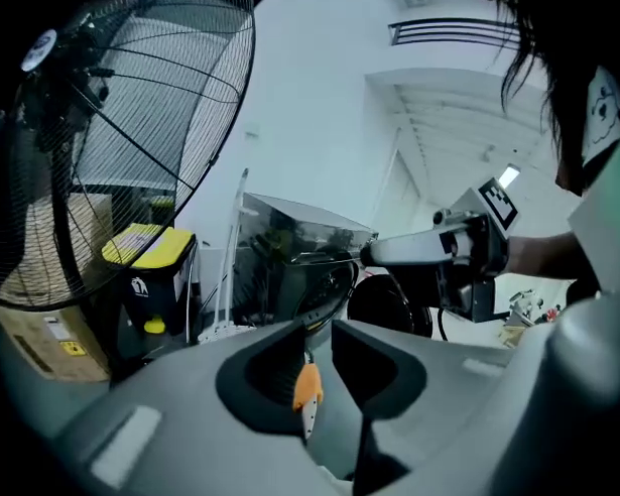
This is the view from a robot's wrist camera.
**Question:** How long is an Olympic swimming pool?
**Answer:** An Olympic swimming pool is 50 metres long.

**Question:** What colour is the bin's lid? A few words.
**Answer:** Bright yellow

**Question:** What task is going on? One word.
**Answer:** Grasping

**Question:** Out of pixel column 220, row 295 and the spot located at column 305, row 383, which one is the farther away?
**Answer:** Pixel column 220, row 295.

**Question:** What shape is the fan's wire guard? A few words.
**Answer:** Round, like a disc

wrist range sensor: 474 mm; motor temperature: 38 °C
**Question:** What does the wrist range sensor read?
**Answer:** The wrist range sensor reads 474 mm.

